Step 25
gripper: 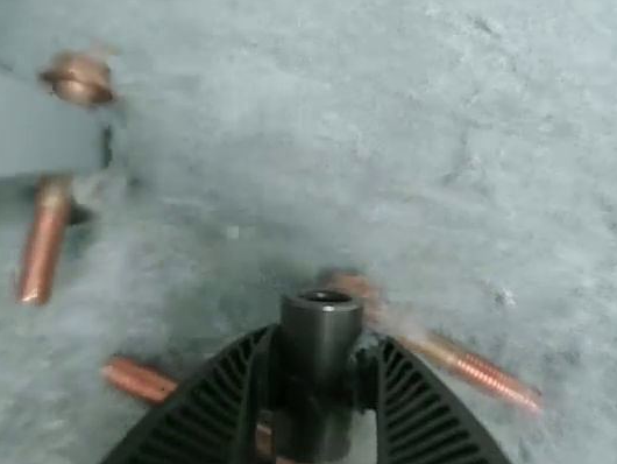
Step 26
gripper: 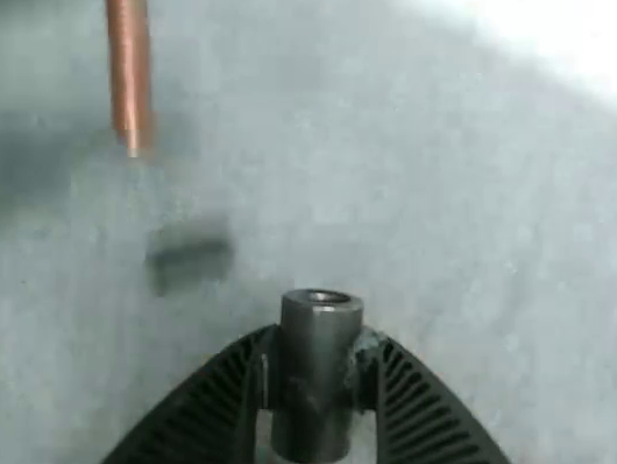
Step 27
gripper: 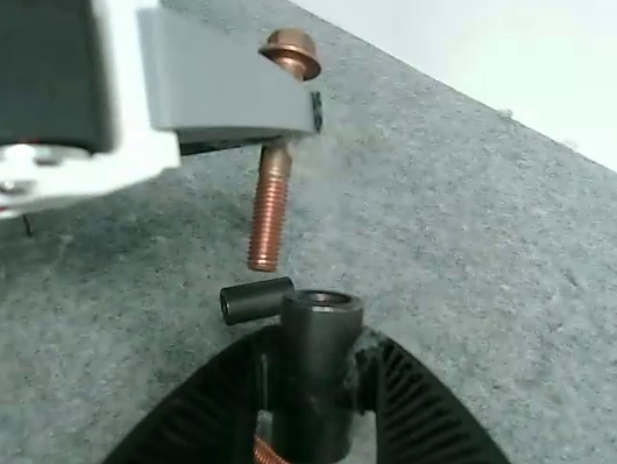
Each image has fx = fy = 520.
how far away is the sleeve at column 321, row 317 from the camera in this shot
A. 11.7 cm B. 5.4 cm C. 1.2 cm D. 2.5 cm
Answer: A
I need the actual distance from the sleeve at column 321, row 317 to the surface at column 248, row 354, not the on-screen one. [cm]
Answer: 1.8 cm
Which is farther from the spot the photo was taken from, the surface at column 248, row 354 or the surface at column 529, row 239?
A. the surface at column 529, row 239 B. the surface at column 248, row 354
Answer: A
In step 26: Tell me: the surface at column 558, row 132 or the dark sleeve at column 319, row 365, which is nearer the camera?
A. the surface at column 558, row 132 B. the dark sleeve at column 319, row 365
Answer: B
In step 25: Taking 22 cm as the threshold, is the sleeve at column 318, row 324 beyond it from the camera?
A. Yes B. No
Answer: B
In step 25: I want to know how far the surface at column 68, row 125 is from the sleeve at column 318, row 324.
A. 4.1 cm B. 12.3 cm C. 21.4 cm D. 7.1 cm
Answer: D
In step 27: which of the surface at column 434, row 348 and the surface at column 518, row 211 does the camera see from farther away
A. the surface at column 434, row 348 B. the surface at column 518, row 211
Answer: B
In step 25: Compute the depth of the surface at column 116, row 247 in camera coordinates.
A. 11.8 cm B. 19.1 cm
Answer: B
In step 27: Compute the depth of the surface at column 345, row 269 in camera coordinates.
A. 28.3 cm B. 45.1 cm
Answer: A
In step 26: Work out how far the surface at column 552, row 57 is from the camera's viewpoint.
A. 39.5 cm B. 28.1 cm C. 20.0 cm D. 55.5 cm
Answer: A
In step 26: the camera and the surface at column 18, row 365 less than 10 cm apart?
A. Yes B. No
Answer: B
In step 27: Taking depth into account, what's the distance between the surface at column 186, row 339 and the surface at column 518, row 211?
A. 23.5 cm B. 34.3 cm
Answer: A
